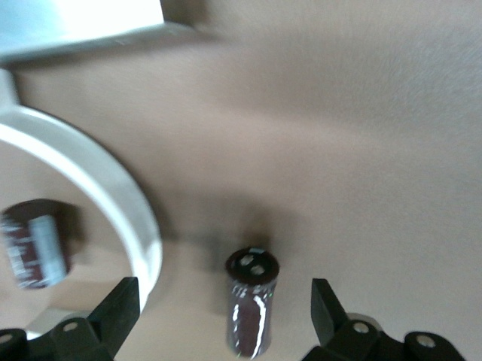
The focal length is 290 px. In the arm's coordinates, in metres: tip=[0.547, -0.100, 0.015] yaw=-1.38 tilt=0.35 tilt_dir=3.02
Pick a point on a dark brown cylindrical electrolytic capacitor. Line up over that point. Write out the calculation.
Dark brown cylindrical electrolytic capacitor: pixel (31, 225)
Where the gripper would land: (225, 293)
Error right in the image ≈ -0.104 m
Error up in the image ≈ 0.042 m
Image right, in the arm's axes = (cos(yaw), sin(yaw)) = (cos(-1.38), sin(-1.38)) = (0.190, -0.982)
Image up, in the arm's axes = (-sin(yaw), cos(yaw)) = (0.982, 0.190)
Move = error right × image right + error up × image up = -0.104 × (0.190, -0.982) + 0.042 × (0.982, 0.190) = (0.021, 0.110) m
Target = tip + move = (0.547, -0.100) + (0.021, 0.110) = (0.568, 0.010) m
Distance to move = √(0.021² + 0.110²) = 0.112 m
Lined up before moving (within 0.02 m)? 0.112 ≥ 0.02, so no
